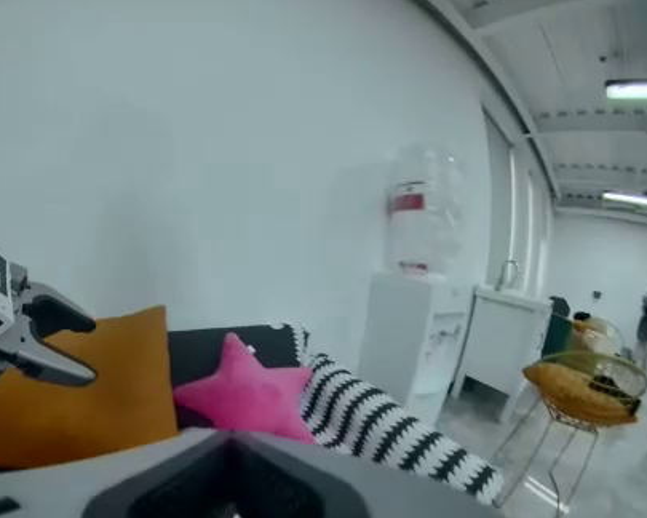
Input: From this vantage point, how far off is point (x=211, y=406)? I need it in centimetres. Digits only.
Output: 44.4
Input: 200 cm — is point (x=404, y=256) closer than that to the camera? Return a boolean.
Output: true
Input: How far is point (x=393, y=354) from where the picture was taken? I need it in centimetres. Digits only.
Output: 88.6
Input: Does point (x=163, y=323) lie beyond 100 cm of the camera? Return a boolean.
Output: false
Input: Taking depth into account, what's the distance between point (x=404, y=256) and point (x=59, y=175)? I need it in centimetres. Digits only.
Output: 115.0
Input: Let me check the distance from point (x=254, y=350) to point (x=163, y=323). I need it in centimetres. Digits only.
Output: 28.5
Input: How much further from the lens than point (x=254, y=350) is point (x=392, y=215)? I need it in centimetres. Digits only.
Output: 35.6
